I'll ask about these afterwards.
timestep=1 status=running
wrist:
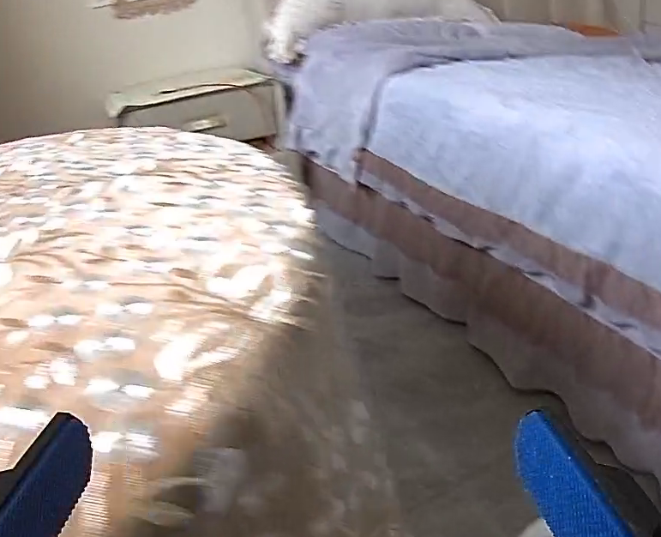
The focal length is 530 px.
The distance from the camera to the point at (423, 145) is 99.0 cm.
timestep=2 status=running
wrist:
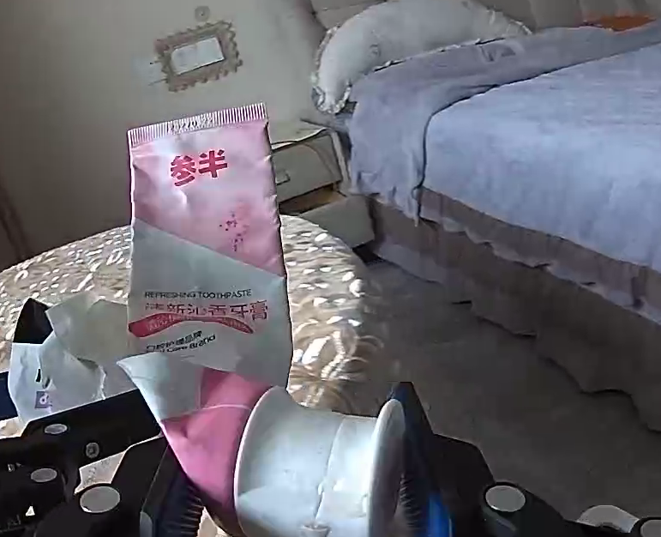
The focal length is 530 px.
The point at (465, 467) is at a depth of 8.4 cm.
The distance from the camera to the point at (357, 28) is 155.4 cm.
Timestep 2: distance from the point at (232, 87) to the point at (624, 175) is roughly 138.9 cm
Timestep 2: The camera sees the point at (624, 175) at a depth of 69.2 cm.
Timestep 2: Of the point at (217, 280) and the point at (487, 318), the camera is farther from the point at (487, 318).
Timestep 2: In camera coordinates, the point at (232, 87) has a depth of 173.6 cm.
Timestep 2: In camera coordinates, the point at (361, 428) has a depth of 8.4 cm.
